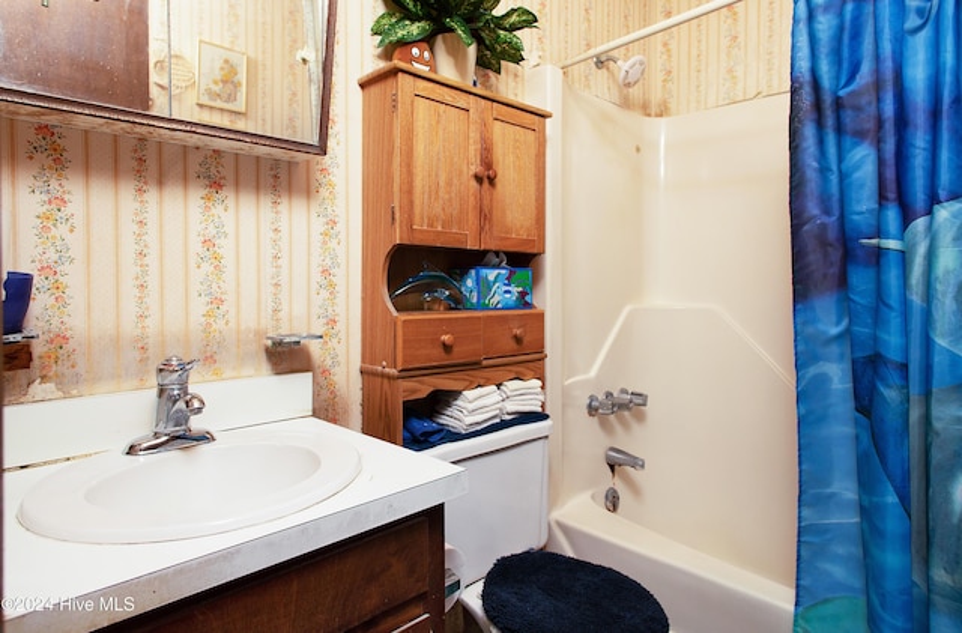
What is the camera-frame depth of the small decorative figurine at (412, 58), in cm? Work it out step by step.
Edges: (391, 54), (434, 66)
Physical size across the view ~ 11.0 cm
Size in pixels = sqrt((434 - 391)**2 + (66 - 54)**2) = 45 px
Focal length ~ 590 px
Depth = focal length * physical size / size in pixels = 590 * 11.0 / 45 = 144.2 cm
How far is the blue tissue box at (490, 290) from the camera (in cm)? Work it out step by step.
Edges: (459, 288), (533, 287)
Physical size across the view ~ 19.7 cm
Size in pixels = sqrt((533 - 459)**2 + (288 - 287)**2) = 74 px
Depth = focal length * physical size / size in pixels = 590 * 19.7 / 74 = 157.1 cm
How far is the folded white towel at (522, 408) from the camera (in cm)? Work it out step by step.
Edges: (501, 408), (543, 404)
Physical size across the view ~ 11.3 cm
Size in pixels = sqrt((543 - 501)**2 + (408 - 404)**2) = 42 px
Depth = focal length * physical size / size in pixels = 590 * 11.3 / 42 = 158.7 cm
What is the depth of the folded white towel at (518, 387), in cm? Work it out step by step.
Edges: (498, 388), (543, 385)
Physical size across the view ~ 11.9 cm
Size in pixels = sqrt((543 - 498)**2 + (388 - 385)**2) = 45 px
Depth = focal length * physical size / size in pixels = 590 * 11.9 / 45 = 156.0 cm
